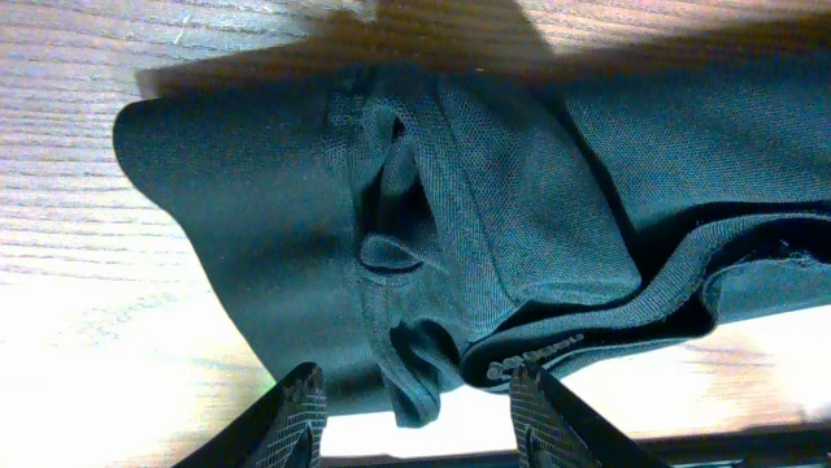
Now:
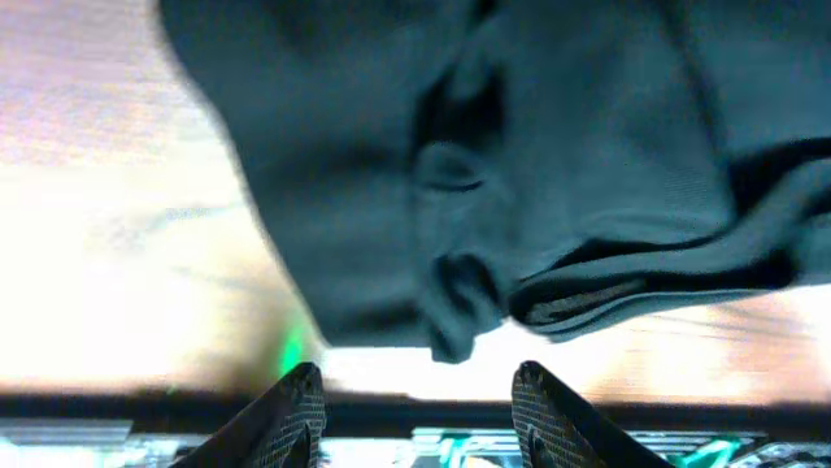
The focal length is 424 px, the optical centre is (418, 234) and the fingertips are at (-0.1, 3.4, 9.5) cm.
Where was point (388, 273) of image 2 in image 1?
[348, 344]
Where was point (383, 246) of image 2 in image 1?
[340, 321]
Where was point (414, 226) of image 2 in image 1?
[366, 303]
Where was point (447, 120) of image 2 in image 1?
[381, 216]
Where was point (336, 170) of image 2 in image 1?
[291, 258]
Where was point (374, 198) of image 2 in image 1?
[328, 280]
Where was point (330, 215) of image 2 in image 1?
[289, 296]
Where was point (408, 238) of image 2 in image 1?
[362, 313]
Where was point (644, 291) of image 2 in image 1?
[582, 347]
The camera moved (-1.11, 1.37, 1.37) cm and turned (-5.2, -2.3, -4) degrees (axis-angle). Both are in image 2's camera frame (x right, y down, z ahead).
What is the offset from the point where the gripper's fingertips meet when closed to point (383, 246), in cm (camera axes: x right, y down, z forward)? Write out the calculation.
Match in image 1: (340, 321)
Lens distortion: small
Corrected for the turn = (340, 321) rotated by (5.2, 2.3, 4) degrees = (354, 276)
Shift in y = 276 - 246 = 30 px
Pixels from centre = 276 - 234 = 42 px
Depth = (focal length · move down - pixels from centre · move ahead) / shift = (424 · 1.37 - 42 · 1.37) / 30 = (580.88 - 57.54) / 30 = 523.34 / 30 = 17.4 cm
Right of the camera = (x - centre x) · depth / focal length = (383 - 418) · 17.4 / 424 = -1.4 cm
Down from the camera = (y - centre y) · depth / focal length = (246 - 234) · 17.4 / 424 = 0.5 cm
Offset = (right, down, depth) - fingertips = (-1.4, 0.5, 17.4) - (-0.1, 3.4, 9.5) = (-1.3, -2.9, 7.9) cm
Is that point where the fingertips would close? no
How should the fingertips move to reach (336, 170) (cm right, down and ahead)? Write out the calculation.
Match in image 1: (291, 258)
Lens distortion: small
Corrected for the turn = (291, 258) rotated by (5.2, 2.3, 4) degrees = (309, 211)
Shift in y = 211 - 170 = 41 px
Pixels from centre = 211 - 234 = -23 px
Depth = (focal length · move down - pixels from centre · move ahead) / shift = (424 · 1.37 - (-23) · 1.37) / 41 = (580.88 - (-31.51)) / 41 = 612.39 / 41 = 14.9 cm
Right of the camera = (x - centre x) · depth / focal length = (336 - 418) · 14.9 / 424 = -2.9 cm
Down from the camera = (y - centre y) · depth / focal length = (170 - 234) · 14.9 / 424 = -2.2 cm
Offset = (right, down, depth) - fingertips = (-2.9, -2.2, 14.9) - (-0.1, 3.4, 9.5) = (-2.8, -5.6, 5.4) cm
Is that point where the fingertips would close? no
